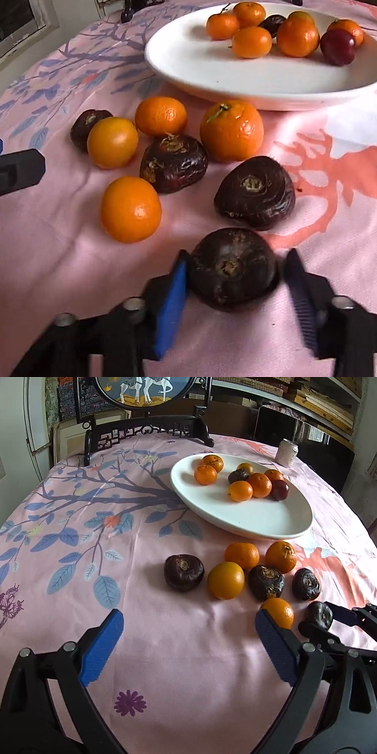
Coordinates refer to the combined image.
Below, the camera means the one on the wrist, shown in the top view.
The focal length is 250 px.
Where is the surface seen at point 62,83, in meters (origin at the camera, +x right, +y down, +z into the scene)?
(-0.187, -0.146, 0.307)

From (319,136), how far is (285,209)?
0.264 ft

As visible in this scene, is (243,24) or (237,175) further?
(243,24)

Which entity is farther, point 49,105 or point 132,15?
point 132,15

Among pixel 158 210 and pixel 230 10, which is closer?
pixel 158 210

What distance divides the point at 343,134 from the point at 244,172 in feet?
0.300

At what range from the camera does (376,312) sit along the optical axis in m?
0.087

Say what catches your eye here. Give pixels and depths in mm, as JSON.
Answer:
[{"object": "white plate", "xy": [202, 69], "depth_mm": 229}]

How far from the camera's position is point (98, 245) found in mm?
145

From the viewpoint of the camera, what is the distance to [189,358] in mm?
99

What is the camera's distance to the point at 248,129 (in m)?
0.140

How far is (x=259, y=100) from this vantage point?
15.1cm

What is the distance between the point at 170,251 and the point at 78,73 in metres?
0.308

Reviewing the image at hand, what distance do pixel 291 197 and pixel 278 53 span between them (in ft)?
0.619

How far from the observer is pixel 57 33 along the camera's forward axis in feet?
3.362

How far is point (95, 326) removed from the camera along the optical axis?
0.247 ft

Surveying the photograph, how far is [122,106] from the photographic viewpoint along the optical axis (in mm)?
225

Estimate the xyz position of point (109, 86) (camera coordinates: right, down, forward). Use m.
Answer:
(-0.093, -0.113, 0.259)
